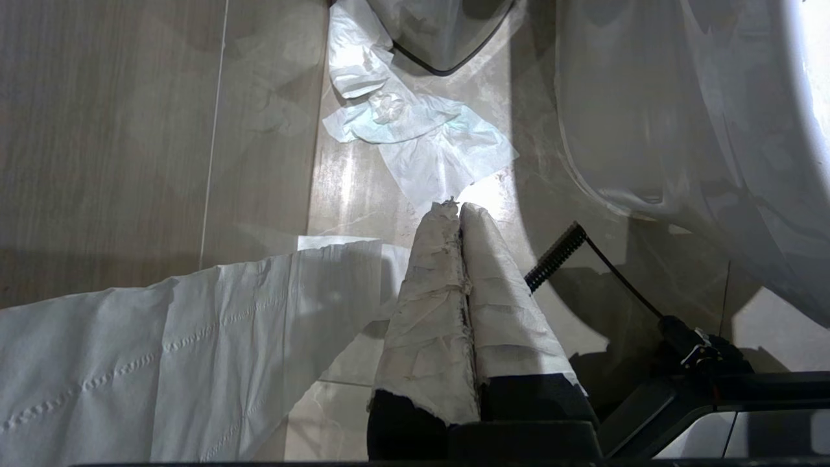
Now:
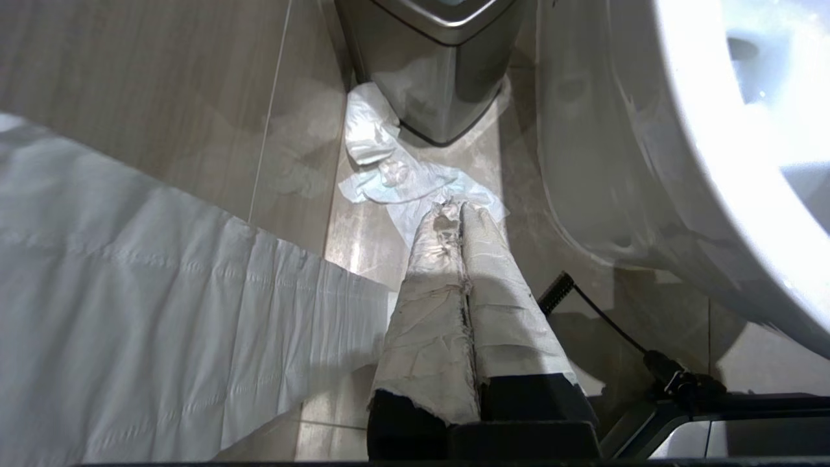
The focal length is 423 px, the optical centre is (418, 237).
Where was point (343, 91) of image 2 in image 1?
[325, 3]
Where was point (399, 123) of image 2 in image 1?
[392, 46]
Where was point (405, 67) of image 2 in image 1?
out of view
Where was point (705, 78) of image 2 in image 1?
out of view
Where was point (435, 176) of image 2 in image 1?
[434, 112]
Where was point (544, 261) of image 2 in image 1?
[555, 210]
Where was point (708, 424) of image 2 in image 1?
[733, 416]
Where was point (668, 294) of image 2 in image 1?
[687, 247]
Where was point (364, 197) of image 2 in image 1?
[353, 136]
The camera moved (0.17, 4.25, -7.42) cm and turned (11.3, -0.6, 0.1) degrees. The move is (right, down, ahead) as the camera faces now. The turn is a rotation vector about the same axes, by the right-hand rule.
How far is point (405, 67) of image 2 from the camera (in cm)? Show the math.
Match in image 1: out of view, so can't triangulate
Depth by eye ≈ 54.5 cm
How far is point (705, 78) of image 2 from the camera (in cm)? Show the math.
Match in image 1: out of view, so can't triangulate
Depth by eye ≈ 27.3 cm
